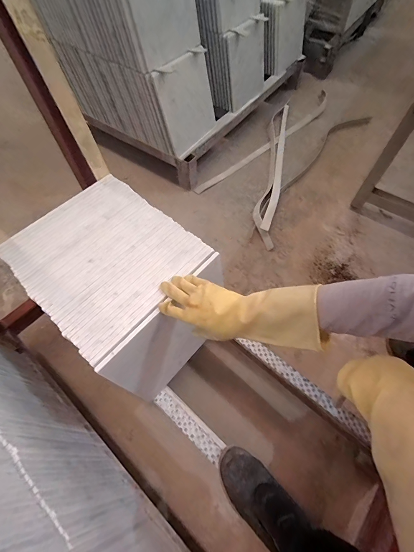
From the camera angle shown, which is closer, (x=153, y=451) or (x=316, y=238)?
(x=153, y=451)

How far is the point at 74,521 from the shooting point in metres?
0.40

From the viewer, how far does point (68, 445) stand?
0.55 meters

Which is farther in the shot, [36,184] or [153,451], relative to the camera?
[36,184]

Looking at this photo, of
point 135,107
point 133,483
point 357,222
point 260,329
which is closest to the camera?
point 260,329

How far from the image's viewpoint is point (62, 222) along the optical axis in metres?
0.60

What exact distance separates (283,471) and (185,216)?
0.96 metres

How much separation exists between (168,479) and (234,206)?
1.00 meters

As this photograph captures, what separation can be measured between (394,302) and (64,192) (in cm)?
142.2

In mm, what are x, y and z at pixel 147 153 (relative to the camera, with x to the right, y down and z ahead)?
(-279, -577, 1257)

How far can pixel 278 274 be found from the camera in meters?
1.06

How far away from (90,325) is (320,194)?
115.5 centimetres

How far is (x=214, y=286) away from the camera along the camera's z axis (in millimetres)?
473

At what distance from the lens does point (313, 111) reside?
5.317 ft

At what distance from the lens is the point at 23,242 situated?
576 mm

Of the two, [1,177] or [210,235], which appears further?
[1,177]

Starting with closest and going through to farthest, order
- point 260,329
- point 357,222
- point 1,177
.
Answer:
point 260,329, point 357,222, point 1,177

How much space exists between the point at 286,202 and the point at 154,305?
94.2 cm

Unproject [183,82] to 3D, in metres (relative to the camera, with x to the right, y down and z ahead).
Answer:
(-0.091, -0.748, 1.012)

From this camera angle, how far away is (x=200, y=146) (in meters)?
1.20

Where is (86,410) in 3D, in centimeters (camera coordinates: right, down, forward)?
(-35.7, 39.8, 84.3)

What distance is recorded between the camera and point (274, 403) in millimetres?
844

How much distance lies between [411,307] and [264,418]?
0.68 m
